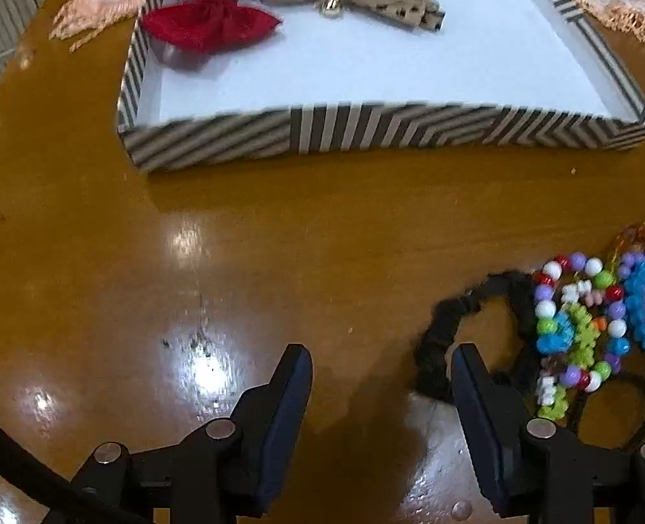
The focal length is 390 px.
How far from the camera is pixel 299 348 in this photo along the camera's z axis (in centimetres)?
11.7

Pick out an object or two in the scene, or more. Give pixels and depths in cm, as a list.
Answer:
- black-and-white striped tray [382, 135]: 17.9 cm
- round glossy table [141, 285]: 16.3 cm
- small bell [332, 7]: 22.3 cm
- red bow [205, 16]: 18.8 cm

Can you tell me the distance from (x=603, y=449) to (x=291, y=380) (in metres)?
0.081

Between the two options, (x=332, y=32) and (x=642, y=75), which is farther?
(x=642, y=75)

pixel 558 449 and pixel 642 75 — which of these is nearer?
pixel 558 449

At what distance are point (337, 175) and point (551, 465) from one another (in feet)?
0.516

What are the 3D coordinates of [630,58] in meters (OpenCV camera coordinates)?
(0.316, -0.219, 0.275)

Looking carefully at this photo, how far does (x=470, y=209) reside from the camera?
0.186 m

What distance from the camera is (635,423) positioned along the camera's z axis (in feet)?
0.479

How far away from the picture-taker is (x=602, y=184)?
0.201 metres

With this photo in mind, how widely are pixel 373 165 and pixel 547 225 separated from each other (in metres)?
0.100

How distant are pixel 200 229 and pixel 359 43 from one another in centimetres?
15.3

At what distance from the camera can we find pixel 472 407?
0.089 meters

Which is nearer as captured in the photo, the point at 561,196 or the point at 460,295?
the point at 460,295

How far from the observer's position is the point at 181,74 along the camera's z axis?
0.662 feet

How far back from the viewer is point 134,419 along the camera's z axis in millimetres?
142

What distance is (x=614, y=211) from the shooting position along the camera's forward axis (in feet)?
0.637

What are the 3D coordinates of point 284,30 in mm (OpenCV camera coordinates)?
(-30, -148, 221)
